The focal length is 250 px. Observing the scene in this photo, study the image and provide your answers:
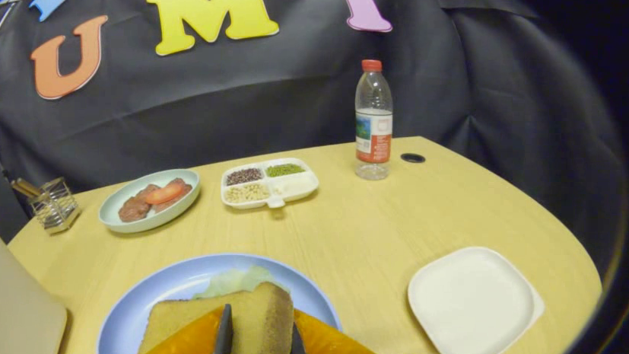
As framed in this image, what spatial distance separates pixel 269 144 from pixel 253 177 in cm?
29.1

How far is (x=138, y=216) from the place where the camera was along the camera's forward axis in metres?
0.32

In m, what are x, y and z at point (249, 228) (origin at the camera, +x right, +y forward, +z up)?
(-0.087, 0.313, -0.079)

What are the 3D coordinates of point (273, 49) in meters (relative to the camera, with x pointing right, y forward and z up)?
(-0.093, 0.605, 0.422)

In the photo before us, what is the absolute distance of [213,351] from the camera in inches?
2.86

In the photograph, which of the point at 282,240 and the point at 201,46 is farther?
the point at 201,46

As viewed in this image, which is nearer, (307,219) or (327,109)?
(307,219)

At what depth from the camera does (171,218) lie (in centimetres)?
32.1

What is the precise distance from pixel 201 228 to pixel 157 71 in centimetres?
55.0

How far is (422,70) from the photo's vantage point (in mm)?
732

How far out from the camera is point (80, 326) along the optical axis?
0.11 m

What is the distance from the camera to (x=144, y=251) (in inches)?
10.06

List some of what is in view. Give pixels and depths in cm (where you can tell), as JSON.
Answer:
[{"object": "small wire holder", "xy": [51, 204]}, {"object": "white square tray", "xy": [470, 303]}, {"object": "wooden table", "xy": [370, 231], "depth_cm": 30.0}, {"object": "blue plate", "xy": [124, 330], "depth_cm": 12.0}, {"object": "water bottle", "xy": [373, 120]}]

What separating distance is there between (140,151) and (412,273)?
725mm

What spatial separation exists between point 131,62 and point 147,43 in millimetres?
80

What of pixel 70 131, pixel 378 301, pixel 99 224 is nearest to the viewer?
pixel 378 301

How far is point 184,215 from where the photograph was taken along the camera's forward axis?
348mm

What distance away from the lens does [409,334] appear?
5.94 inches
